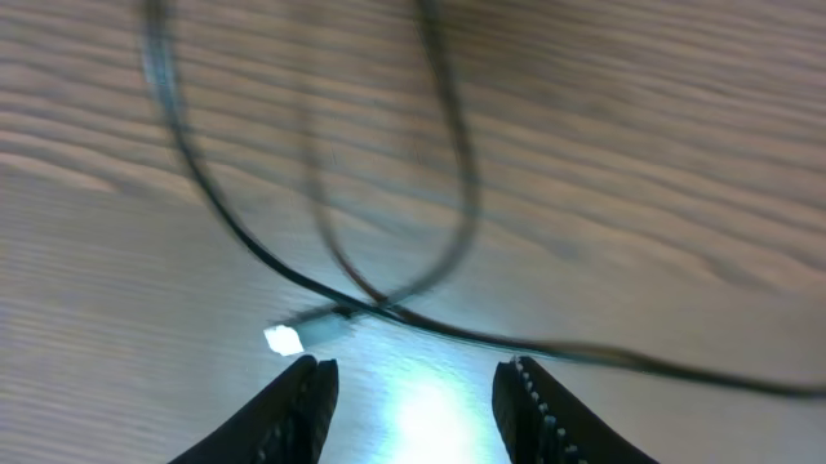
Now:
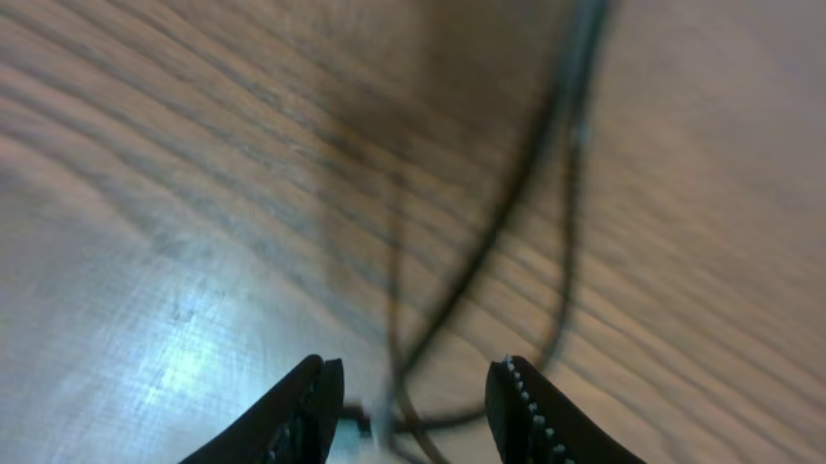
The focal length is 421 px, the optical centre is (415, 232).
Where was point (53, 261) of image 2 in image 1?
[183, 235]
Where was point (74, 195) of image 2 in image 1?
[180, 189]
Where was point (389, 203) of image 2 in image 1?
[379, 126]
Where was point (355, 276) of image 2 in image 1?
[373, 189]
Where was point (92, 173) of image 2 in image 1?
[184, 172]
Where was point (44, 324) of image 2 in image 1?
[191, 276]
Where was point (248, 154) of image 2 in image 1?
[270, 125]
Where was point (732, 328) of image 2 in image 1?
[755, 136]
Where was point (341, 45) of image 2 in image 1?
[305, 22]
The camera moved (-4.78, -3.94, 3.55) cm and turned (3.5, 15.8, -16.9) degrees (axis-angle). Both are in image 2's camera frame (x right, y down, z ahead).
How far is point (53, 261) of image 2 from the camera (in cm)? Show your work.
In image 1: (183, 235)
Lens distortion: small
Corrected for the turn = (183, 235) rotated by (-3.5, -15.8, 16.9) degrees = (10, 162)
Parallax in y = 162 - 261 = -99 px
Pixels from centre = 162 - 232 = -70 px
Depth = (focal length × move down - pixels from centre × move ahead) / parallax = (421 × (-3.94) - (-70) × 3.55) / (-99) = (-1658.74 - (-248.5)) / (-99) = -1410.24 / (-99) = 14.2 cm
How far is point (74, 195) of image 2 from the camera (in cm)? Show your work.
In image 1: (180, 189)
Lens distortion: small
Corrected for the turn = (180, 189) rotated by (-3.5, -15.8, 16.9) degrees = (27, 108)
Parallax in y = 108 - 195 = -87 px
Pixels from centre = 108 - 232 = -124 px
Depth = (focal length × move down - pixels from centre × move ahead) / parallax = (421 × (-3.94) - (-124) × 3.55) / (-87) = (-1658.74 - (-440.2)) / (-87) = -1218.54 / (-87) = 14.0 cm
